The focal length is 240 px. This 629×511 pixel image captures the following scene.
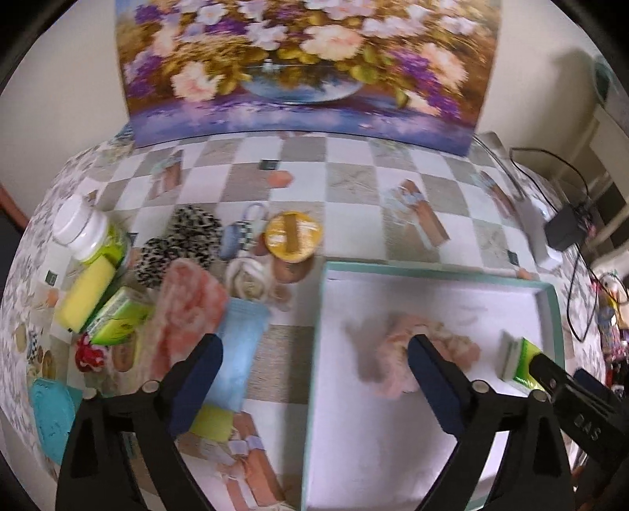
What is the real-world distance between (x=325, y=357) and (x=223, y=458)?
0.131m

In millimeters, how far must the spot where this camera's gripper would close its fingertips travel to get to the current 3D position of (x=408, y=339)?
82

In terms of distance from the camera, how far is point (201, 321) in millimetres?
153

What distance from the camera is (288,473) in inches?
5.81

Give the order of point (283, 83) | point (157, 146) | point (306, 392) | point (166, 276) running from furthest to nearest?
1. point (157, 146)
2. point (283, 83)
3. point (306, 392)
4. point (166, 276)

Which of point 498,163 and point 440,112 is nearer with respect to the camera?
point 440,112

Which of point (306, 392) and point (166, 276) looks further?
point (306, 392)

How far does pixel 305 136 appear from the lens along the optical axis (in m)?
0.315

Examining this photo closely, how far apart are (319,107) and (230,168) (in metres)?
0.155

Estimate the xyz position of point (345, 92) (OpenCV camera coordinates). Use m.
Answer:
(0.045, -0.249, 0.270)

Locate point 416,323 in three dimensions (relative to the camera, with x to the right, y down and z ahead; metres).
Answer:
(0.088, 0.046, 0.191)

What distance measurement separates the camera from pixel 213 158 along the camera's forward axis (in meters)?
0.295

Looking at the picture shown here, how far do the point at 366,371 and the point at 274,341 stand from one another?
0.082 m

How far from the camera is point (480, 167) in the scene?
0.312 meters

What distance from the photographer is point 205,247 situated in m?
0.216

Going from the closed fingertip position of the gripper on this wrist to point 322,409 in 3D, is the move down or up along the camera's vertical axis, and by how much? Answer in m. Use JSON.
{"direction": "down", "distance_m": 0.077}

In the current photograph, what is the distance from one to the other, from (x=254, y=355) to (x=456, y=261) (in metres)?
0.227

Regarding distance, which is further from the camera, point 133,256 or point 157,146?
point 157,146

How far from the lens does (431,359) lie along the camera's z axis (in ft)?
0.277

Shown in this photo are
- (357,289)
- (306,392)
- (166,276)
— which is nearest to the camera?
(166,276)

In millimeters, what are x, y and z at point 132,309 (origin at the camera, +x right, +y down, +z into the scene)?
(-159, 35, 167)

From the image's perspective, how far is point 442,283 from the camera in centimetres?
21.0

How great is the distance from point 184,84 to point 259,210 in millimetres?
259

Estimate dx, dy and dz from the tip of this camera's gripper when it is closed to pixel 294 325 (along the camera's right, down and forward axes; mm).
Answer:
(-16, 13, 74)

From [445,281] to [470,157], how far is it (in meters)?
0.284

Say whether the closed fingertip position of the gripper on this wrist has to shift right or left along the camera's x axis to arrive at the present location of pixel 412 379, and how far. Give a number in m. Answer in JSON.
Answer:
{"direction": "right", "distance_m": 0.073}

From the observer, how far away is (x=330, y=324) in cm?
20.1
